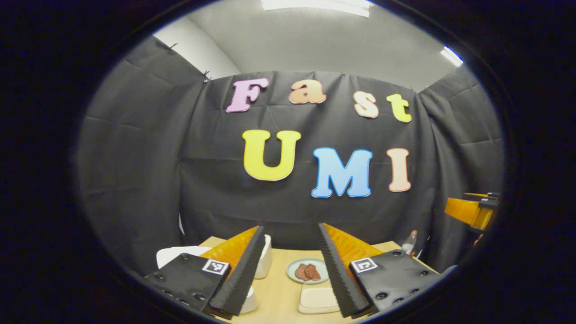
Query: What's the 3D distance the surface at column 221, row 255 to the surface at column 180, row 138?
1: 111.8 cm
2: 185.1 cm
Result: 1
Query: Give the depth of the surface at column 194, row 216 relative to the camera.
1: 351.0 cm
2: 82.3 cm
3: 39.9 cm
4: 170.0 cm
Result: 2
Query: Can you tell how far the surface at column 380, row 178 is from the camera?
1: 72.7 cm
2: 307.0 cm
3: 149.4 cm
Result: 1
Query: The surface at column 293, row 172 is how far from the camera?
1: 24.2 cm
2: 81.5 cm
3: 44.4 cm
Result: 2
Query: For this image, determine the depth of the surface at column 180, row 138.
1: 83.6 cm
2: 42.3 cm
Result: 1
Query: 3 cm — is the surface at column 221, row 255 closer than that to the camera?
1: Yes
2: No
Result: 2
